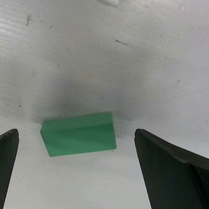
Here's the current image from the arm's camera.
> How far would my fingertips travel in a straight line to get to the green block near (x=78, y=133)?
About 0.5 centimetres
